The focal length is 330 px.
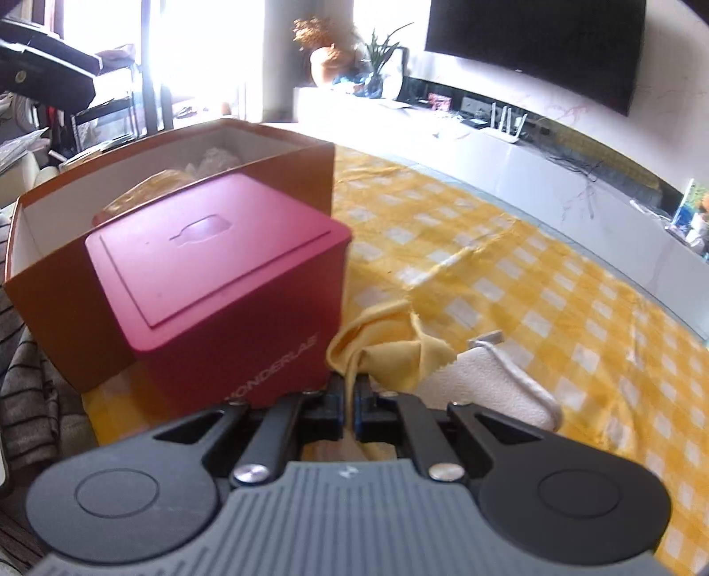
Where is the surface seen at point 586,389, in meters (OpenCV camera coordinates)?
(0.205, 0.079, 0.227)

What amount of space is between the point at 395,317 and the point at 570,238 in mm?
1560

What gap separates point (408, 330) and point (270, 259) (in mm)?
66

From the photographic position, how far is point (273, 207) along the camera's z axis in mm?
173

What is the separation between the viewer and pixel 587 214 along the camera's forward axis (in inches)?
46.58

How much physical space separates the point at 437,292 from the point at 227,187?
0.662ft

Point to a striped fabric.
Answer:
(27, 389)

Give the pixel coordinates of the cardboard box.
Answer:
(53,310)

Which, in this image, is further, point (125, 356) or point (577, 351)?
point (577, 351)

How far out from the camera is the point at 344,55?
1.830m

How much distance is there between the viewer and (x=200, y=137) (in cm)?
35.8

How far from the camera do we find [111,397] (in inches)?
7.69

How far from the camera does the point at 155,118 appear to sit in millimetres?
1731

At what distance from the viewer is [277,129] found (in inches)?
12.42

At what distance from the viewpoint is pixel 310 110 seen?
212.0 cm

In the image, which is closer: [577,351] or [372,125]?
[577,351]

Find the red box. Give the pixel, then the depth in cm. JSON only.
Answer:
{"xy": [212, 266], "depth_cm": 13.2}

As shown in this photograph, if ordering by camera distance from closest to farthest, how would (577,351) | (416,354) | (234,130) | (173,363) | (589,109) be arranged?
(173,363) → (416,354) → (577,351) → (234,130) → (589,109)

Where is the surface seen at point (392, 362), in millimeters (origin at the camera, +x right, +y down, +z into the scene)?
(16, 25, 127)

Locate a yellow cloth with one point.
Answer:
(386, 345)

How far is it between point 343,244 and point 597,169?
1.776 metres
